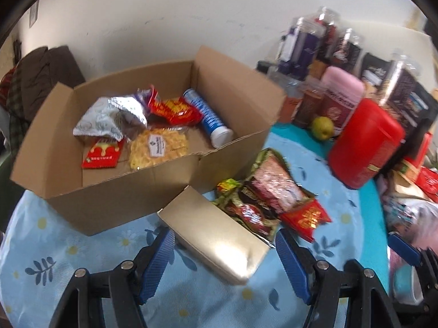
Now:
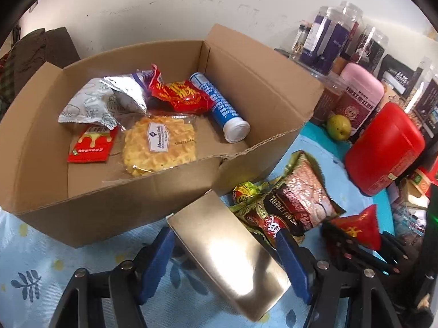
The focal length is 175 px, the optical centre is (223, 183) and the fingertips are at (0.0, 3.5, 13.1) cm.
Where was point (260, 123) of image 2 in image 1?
[240, 129]
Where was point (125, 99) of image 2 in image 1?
[129, 116]
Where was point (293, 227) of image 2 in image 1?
[267, 212]
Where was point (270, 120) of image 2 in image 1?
[246, 126]
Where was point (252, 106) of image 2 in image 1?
[233, 115]
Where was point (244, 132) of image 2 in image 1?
[228, 138]
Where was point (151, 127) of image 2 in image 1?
[151, 138]
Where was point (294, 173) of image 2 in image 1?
[261, 167]
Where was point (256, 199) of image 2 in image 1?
[232, 191]
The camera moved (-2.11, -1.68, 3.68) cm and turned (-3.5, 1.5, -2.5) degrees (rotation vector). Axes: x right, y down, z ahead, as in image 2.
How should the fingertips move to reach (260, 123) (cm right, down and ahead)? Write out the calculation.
Same point in image 1: (240, 129)
Lens distortion: small
Corrected for the turn = (240, 129) rotated by (3.5, -1.5, 2.5) degrees = (238, 118)
Parallax in x = 238 - 260 = -22 px
Pixels from centre = 238 - 223 = 15 px
Depth = (focal length × move right - pixels from centre × move ahead) / parallax = (175 × (-2.11) - 15 × 3.68) / (-22) = (-369.25 - 55.2) / (-22) = -424.45 / (-22) = 19.3 cm
Right of the camera ≈ 4.4 cm
Down from the camera ≈ -7.0 cm
From the fingertips = (right, down, depth) - fingertips = (4.4, -7.0, 19.3) - (0.0, 3.5, 13.1) = (4.4, -10.5, 6.2) cm
Between the fingers? no
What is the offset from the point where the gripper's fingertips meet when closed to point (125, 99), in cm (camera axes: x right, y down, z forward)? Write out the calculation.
Same point in image 1: (129, 116)
Lens distortion: too large to triangulate
Estimated depth ≈ 15.2 cm
Right of the camera ≈ -10.6 cm
Down from the camera ≈ -9.1 cm
From the fingertips = (right, down, depth) - fingertips = (-10.6, -9.1, 15.2) - (0.0, 3.5, 13.1) = (-10.6, -12.6, 2.1) cm
Between the fingers? no
